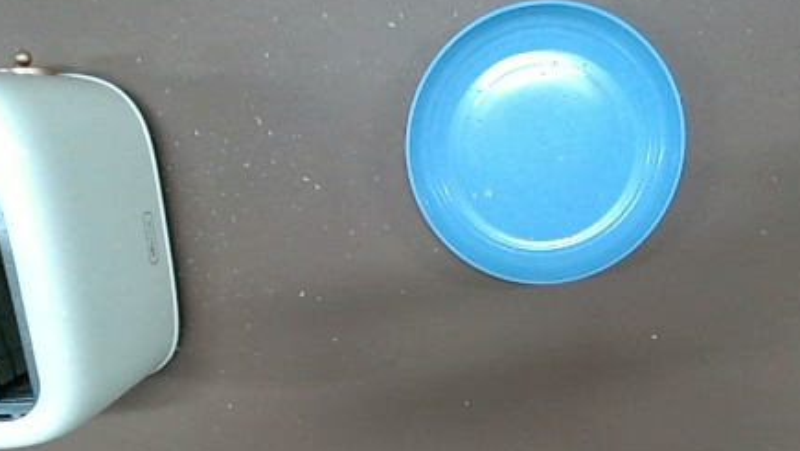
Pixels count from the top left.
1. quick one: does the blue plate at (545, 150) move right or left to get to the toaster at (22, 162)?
left
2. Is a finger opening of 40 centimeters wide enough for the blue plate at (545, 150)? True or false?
true
